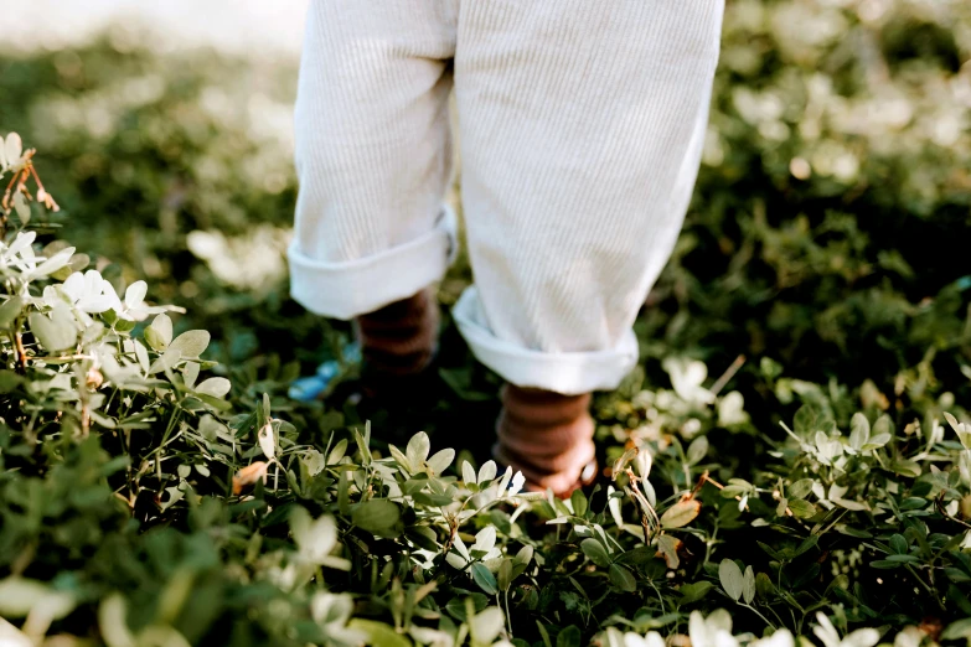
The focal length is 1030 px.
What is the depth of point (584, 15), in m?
0.647
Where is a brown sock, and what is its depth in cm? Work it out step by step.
Position in the image: (546, 438)
Edges: (509, 384), (578, 486)
Span in the image = √((578 - 509)² + (486 - 384)²) = 123 px
Actual span ≈ 9.3 cm
Depth = focal length × actual span / span in the image = 1030 × 9.3 / 123 = 77.9 cm
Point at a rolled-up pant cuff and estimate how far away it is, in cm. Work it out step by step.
Position in the image: (543, 362)
Edges: (459, 330), (623, 378)
Span in the image = √((623 - 459)² + (378 - 330)²) = 171 px
Actual span ≈ 12.4 cm
Depth = focal length × actual span / span in the image = 1030 × 12.4 / 171 = 74.7 cm
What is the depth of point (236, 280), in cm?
100.7
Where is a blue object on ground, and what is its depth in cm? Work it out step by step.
Position in the image: (324, 374)
Edges: (292, 398), (360, 348)
Span in the image = √((360 - 292)² + (398 - 348)²) = 84 px
Actual span ≈ 7.1 cm
Depth = focal length × actual span / span in the image = 1030 × 7.1 / 84 = 87.1 cm
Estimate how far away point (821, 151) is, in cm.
109.3
